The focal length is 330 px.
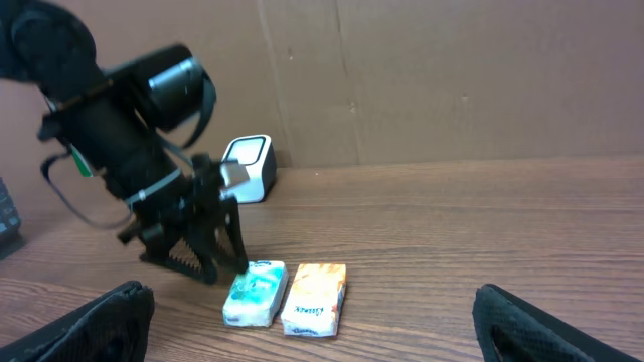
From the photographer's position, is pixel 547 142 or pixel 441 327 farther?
pixel 547 142

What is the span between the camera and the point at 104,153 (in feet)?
0.873

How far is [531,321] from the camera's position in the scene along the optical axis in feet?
0.233

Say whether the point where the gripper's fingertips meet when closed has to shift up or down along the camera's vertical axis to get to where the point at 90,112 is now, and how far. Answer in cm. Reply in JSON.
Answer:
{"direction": "up", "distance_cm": 8.9}

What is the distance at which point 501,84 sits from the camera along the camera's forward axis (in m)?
0.518

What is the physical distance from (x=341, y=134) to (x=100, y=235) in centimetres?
47.9

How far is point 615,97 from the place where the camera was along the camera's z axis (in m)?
0.479

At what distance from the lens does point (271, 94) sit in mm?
651

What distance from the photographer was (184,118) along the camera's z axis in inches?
12.03

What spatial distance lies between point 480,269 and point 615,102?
36.9 cm

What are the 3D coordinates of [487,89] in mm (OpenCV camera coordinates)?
(274, -146, 527)

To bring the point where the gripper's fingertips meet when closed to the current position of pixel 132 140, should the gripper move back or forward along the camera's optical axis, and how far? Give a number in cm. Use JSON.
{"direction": "forward", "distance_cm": 18.0}

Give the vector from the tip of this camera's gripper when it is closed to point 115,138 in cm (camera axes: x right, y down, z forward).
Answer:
(-16.8, -6.9, 17.2)

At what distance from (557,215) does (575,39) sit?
263 mm

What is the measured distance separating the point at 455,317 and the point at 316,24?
49.5 centimetres

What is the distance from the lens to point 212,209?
0.300 meters

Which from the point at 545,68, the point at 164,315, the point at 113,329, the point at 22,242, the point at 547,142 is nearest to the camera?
the point at 113,329

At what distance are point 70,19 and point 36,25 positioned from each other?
2.1 centimetres

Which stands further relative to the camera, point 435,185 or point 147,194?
point 435,185

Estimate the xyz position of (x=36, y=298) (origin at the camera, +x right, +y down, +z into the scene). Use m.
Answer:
(-0.386, 0.162, 0.442)

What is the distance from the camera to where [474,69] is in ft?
1.709

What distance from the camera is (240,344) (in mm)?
315

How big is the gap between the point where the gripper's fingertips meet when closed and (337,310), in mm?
228

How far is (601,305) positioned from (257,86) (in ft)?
1.978

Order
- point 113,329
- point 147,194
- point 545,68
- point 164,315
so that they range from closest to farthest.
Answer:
point 113,329 → point 147,194 → point 164,315 → point 545,68

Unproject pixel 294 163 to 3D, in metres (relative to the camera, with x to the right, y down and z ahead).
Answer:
(-0.053, -0.035, 0.707)

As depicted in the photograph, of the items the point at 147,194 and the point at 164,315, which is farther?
the point at 164,315
